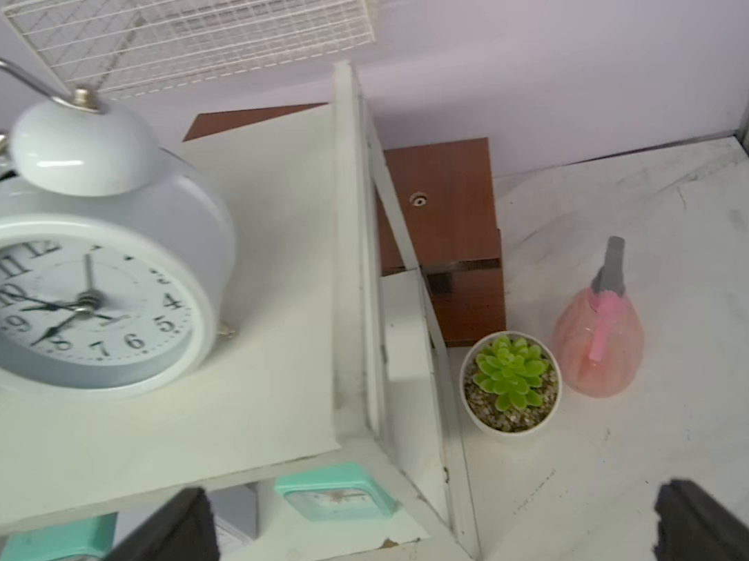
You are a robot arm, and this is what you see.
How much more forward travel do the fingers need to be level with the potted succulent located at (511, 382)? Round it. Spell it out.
Ten inches.
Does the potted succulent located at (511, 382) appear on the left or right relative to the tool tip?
Right.
